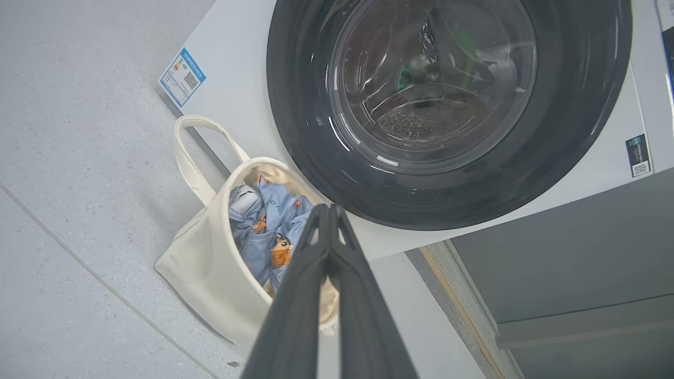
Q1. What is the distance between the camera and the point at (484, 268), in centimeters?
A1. 183.8

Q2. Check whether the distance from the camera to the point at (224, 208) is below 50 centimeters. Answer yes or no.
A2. Yes

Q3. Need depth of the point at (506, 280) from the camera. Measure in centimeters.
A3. 180.2

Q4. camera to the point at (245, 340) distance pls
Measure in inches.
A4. 18.7

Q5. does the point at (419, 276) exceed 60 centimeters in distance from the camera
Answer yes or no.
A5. Yes

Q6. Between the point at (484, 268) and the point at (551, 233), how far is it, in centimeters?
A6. 48.7

